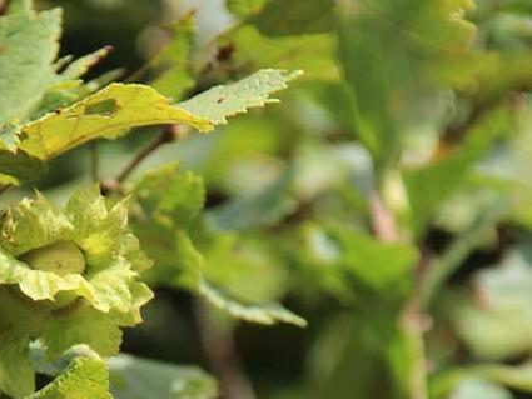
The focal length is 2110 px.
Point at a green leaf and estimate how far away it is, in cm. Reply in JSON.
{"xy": [102, 119], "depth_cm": 45.5}
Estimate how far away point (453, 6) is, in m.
0.521
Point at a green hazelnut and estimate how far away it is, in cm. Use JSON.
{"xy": [56, 258], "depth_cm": 44.4}
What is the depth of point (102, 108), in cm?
46.1
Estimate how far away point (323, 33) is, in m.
0.538
